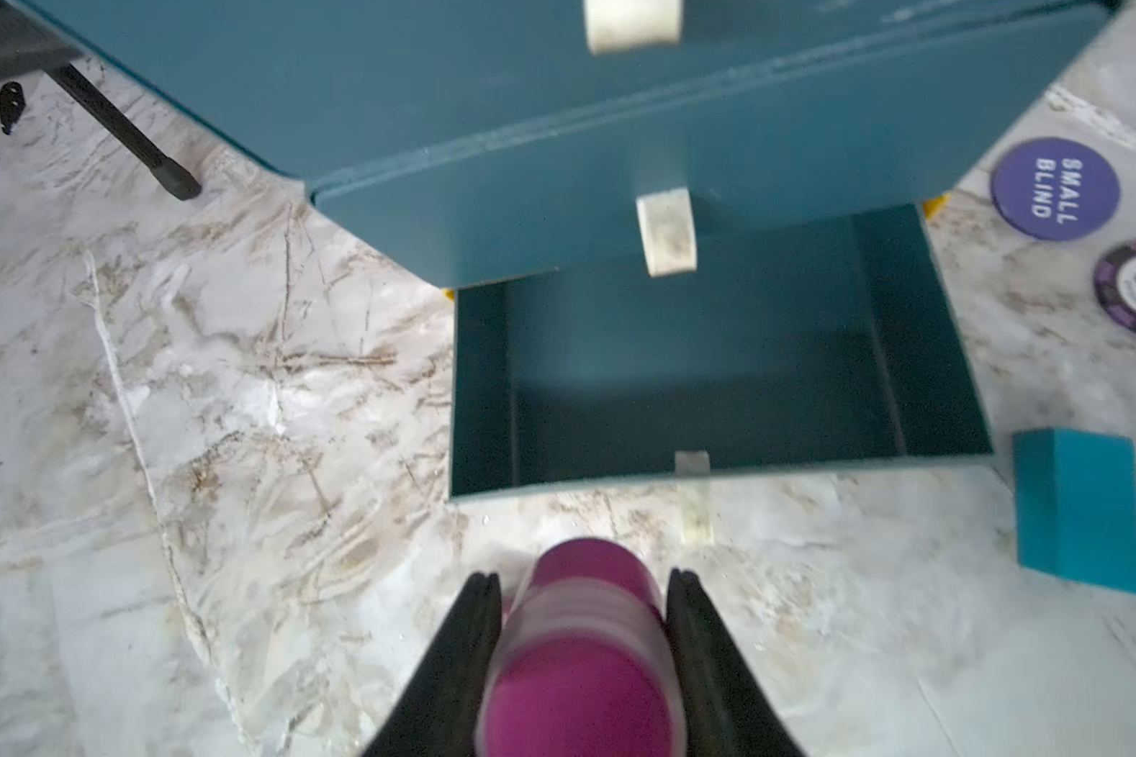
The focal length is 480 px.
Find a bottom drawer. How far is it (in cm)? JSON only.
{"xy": [784, 359], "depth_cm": 23.2}
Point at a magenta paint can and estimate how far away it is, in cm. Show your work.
Position in the image: (582, 692)
Opposite edges: (495, 647), (669, 647)
Span in pixels = 669 - 495 = 174 px
Physical span ≈ 2.7 cm
Depth = focal length * physical span / span in pixels = 480 * 2.7 / 174 = 7.4 cm
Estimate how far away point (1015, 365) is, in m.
0.21
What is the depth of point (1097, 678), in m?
0.18
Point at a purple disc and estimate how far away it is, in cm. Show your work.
Position in the image: (1057, 191)
Opposite edges: (1055, 137), (1055, 240)
Span in pixels = 240 - 137 = 103 px
Physical span ≈ 4.8 cm
Depth = focal length * physical span / span in pixels = 480 * 4.8 / 103 = 22.4 cm
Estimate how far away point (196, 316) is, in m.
0.33
